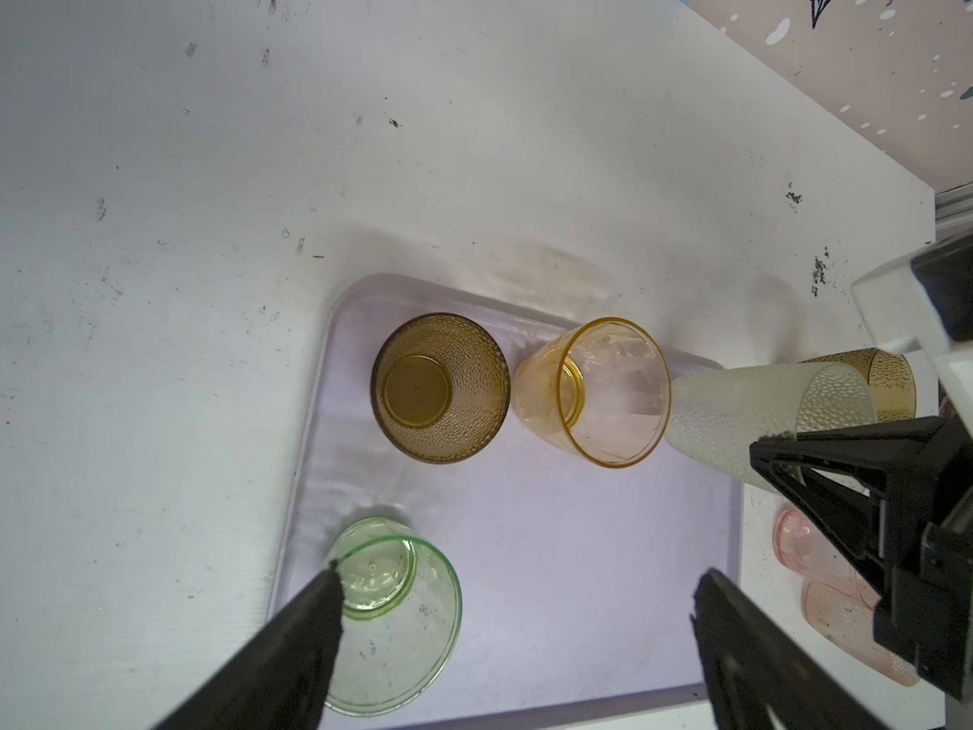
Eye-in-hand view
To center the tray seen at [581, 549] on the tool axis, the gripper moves 54 millimeters to the right and 186 millimeters down.
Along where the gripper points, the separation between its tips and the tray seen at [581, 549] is 165 millimeters.
